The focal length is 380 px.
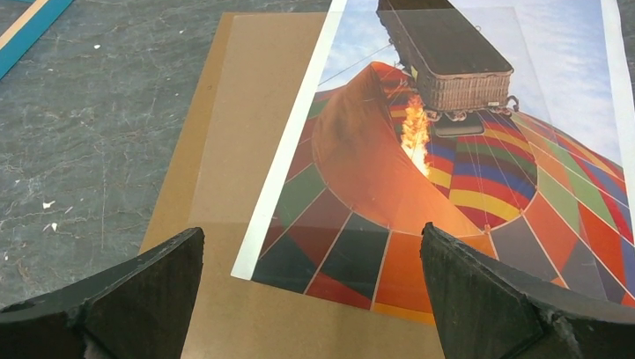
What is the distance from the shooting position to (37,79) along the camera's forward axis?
1.354 feet

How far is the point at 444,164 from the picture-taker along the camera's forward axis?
31.5 cm

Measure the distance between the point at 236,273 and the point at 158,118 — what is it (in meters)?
0.18

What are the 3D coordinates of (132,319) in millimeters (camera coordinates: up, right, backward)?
(-34, -44, -90)

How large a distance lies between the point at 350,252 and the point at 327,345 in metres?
0.07

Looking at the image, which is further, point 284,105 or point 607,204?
point 284,105

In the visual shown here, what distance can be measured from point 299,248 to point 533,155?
0.673 ft

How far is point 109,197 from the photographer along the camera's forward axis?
327mm

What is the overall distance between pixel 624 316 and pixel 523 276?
0.088 ft

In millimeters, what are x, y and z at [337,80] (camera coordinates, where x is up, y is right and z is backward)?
(96, 20, -373)

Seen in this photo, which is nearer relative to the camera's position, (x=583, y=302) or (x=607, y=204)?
(x=583, y=302)

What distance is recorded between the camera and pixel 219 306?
267mm

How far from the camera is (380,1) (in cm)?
42.9

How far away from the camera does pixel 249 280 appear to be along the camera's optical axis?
0.28 meters

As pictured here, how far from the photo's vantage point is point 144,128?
365mm

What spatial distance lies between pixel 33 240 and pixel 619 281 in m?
0.45

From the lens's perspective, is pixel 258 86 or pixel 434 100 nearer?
pixel 434 100

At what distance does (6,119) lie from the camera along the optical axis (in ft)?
1.26

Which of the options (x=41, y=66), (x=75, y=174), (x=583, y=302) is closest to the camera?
(x=583, y=302)

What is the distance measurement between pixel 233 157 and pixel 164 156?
0.219 feet

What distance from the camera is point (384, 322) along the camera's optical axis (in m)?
0.25

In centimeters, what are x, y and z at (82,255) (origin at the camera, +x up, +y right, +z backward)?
(-6.1, -18.9, -30.1)

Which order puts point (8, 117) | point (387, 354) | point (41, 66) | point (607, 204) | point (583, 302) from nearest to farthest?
point (583, 302) → point (387, 354) → point (607, 204) → point (8, 117) → point (41, 66)
